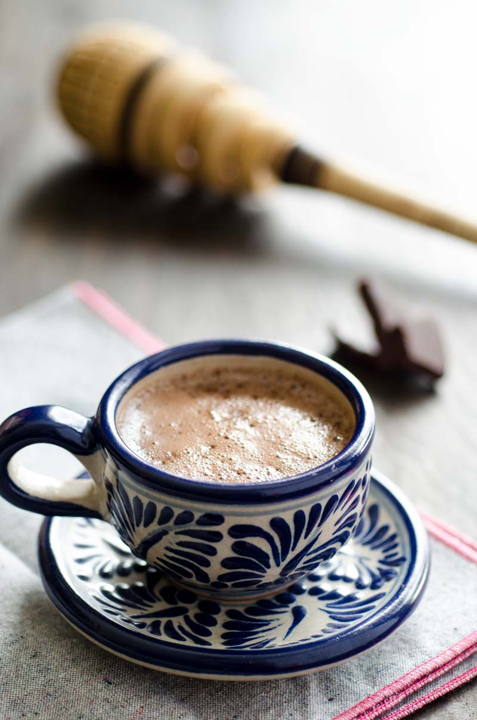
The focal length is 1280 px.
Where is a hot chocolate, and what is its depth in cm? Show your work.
Pixel: (235, 419)
Edge pixels: (116, 418), (353, 419)
Size in pixels = sqrt((353 - 116)^2 + (419 - 418)^2) = 237 px
True size: about 8.4 cm
Distance from the camera = focal length * true size / size in pixels = 1280 * 8.4 / 237 = 45.4 cm
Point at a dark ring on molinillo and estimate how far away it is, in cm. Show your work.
Pixel: (133, 103)
Edge pixels: (119, 151), (155, 58)
Size in pixels = sqrt((155 - 119)^2 + (151 - 58)^2) = 100 px
True size: about 6.1 cm
Distance from the camera = focal length * true size / size in pixels = 1280 * 6.1 / 100 = 78.1 cm
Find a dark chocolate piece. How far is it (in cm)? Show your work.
Pixel: (396, 339)
Edge pixels: (360, 293), (441, 376)
Size in pixels = sqrt((441 - 360)^2 + (376 - 293)^2) = 116 px
True size: about 5.5 cm
Distance from the camera = focal length * true size / size in pixels = 1280 * 5.5 / 116 = 60.7 cm
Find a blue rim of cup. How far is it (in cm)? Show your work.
Pixel: (231, 488)
Edge pixels: (97, 425), (374, 425)
Size in pixels = 374 - 97 = 277 px
True size: about 9.1 cm
Distance from the camera = focal length * true size / size in pixels = 1280 * 9.1 / 277 = 42.1 cm
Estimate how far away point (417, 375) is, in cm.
61.0
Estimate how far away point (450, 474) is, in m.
0.54
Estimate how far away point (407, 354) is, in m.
0.59
